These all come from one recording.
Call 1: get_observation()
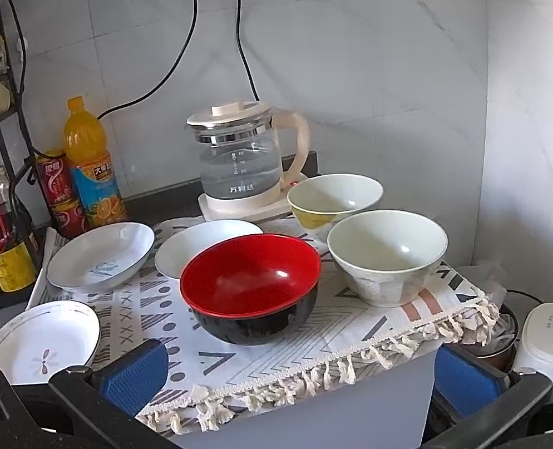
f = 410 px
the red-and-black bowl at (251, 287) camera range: 526 mm
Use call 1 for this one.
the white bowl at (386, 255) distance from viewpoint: 557 mm
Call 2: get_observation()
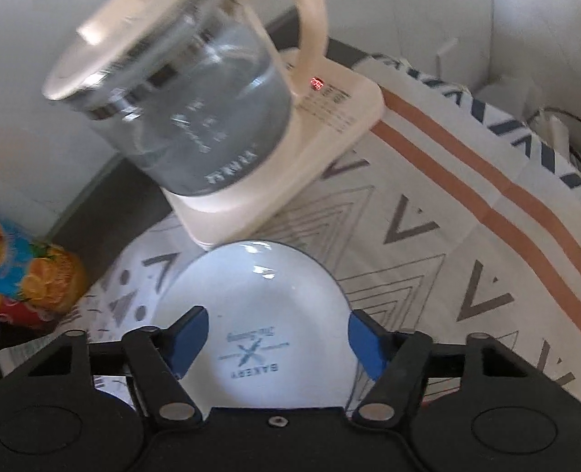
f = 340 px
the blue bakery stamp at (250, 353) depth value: 254 mm
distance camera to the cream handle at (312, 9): 226 mm
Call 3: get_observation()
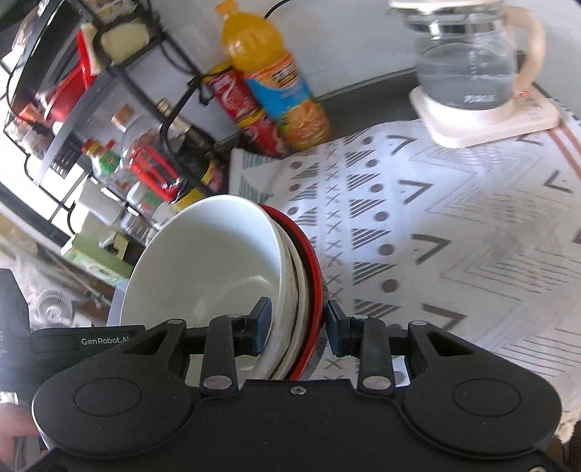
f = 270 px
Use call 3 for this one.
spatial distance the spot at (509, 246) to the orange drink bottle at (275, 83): 355 mm
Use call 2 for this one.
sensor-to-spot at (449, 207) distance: 242 mm
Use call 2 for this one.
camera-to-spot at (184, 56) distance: 178 mm
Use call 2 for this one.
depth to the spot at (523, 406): 51 mm
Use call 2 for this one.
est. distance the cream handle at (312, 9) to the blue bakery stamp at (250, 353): 277 mm
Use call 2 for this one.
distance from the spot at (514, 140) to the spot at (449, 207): 94 mm
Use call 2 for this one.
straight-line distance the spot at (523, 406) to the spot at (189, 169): 240 mm
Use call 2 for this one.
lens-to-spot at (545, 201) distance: 209 mm
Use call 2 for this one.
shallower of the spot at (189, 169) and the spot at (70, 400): the spot at (70, 400)
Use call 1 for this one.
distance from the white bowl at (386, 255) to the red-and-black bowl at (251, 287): 190 mm
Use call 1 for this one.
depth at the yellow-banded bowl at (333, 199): 693 mm
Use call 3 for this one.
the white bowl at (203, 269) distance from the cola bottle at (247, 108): 306 mm
